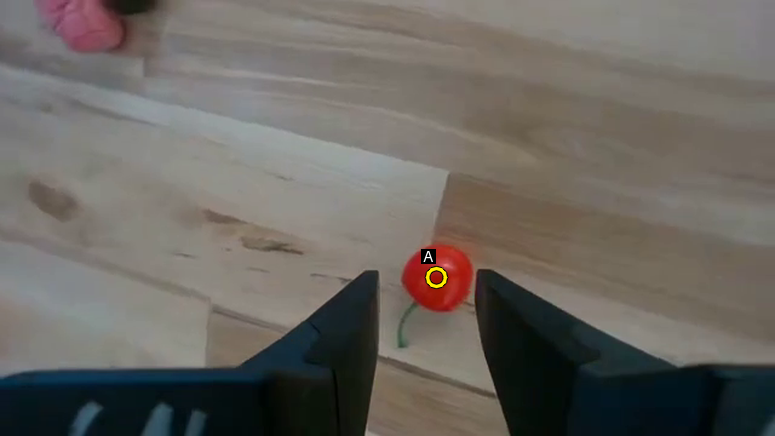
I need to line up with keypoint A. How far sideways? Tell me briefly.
Should be 0.5 centimeters right.
